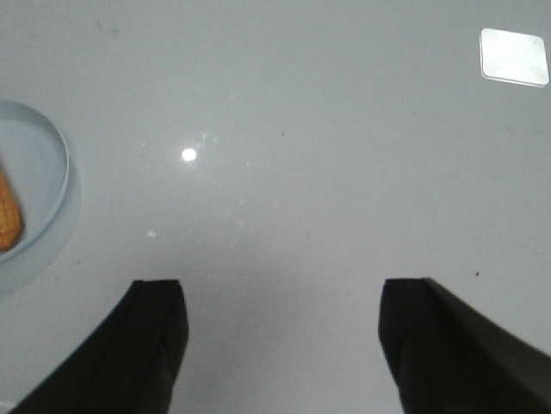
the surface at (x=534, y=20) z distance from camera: 52.0 centimeters.
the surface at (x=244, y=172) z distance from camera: 40.7 centimeters.
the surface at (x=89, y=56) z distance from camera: 46.3 centimeters.
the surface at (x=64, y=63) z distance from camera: 45.8 centimeters.
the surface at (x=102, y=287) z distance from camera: 35.4 centimeters.
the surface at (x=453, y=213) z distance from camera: 39.7 centimeters.
